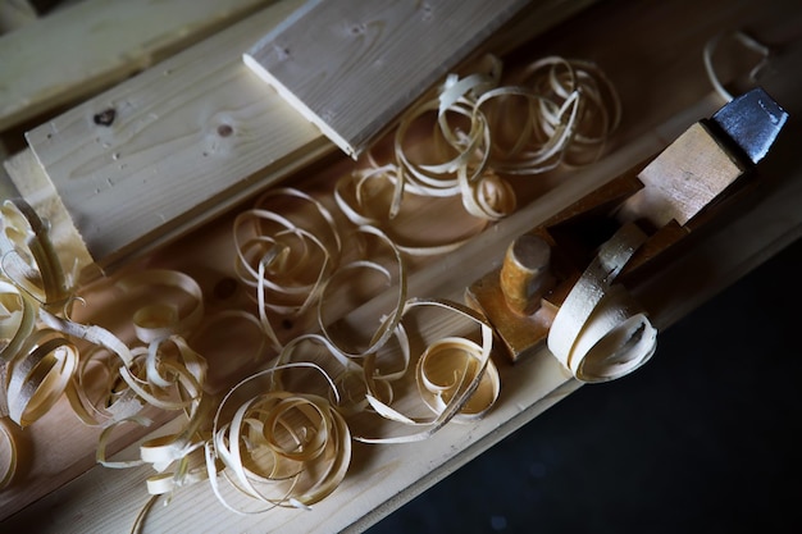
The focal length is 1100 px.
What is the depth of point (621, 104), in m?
0.779
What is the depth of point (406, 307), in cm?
69.2
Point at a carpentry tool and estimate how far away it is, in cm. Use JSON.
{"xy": [624, 232], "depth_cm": 65.4}
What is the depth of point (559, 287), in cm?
66.4
